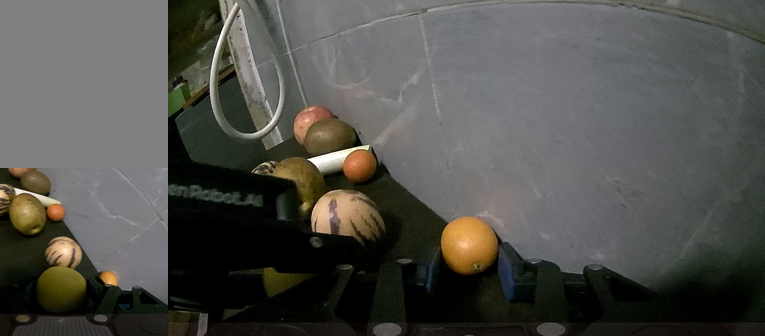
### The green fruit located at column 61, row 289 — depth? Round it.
0.12 m from the camera.

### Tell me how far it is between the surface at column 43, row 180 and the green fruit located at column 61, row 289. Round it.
Close to 0.21 m.

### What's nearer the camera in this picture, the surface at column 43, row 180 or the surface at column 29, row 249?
The surface at column 29, row 249 is nearer.

